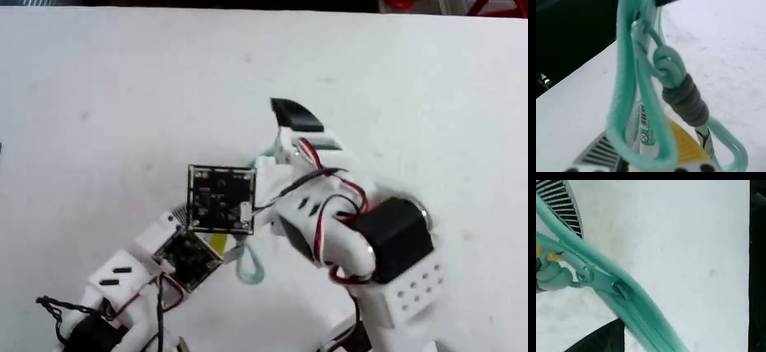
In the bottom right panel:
Query: What's the camera's distance to pixel (706,208)? Answer in a sentence.
Result: The camera is 447mm from pixel (706,208).
Query: Which one is more in the foreground, pixel (562,221) or pixel (701,308)? Answer in a sentence.
Result: Pretty sure it's pixel (562,221).
Query: Tell me the distance from the viewpoint to pixel (708,185). Answer in a sentence.
Result: It's 450mm away.
Query: Along the viewing direction, how far away is pixel (653,233)? Tell me briefly.
Result: About 381mm from the camera.
Query: How far off is pixel (677,265) from whoever took this picture? Tell me briefly.
Result: 408mm.
Query: What is the depth value of pixel (681,336)? Answer in a sentence.
Result: Its depth is about 411mm.
